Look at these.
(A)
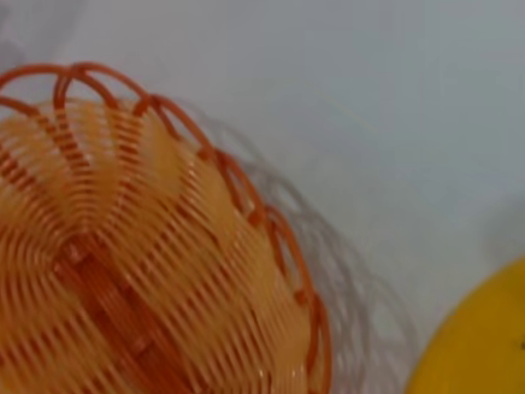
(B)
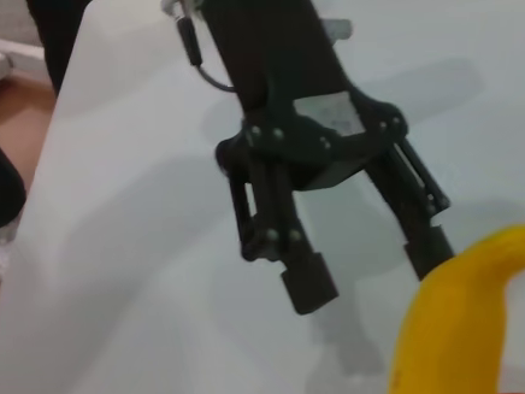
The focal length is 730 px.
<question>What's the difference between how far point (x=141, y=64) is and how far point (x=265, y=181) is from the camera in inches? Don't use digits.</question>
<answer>eleven inches</answer>
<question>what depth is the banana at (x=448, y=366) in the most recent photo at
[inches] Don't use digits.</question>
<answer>nine inches</answer>
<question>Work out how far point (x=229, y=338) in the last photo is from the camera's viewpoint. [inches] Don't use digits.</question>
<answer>fourteen inches</answer>
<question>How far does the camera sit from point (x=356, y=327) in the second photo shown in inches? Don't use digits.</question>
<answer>fourteen inches</answer>
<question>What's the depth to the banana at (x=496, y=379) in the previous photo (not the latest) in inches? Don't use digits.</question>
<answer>seven inches</answer>
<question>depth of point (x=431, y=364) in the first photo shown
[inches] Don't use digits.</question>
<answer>eight inches</answer>
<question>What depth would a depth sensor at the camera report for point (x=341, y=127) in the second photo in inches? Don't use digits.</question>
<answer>eleven inches</answer>
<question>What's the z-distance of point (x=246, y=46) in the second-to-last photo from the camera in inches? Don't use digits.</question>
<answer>eleven inches</answer>
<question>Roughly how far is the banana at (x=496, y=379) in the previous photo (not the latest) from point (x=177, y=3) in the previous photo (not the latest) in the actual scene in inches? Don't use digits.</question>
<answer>eight inches</answer>
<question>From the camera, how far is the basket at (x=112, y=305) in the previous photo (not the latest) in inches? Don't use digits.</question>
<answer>ten inches</answer>
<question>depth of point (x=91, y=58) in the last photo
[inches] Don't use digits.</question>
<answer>twenty-two inches</answer>
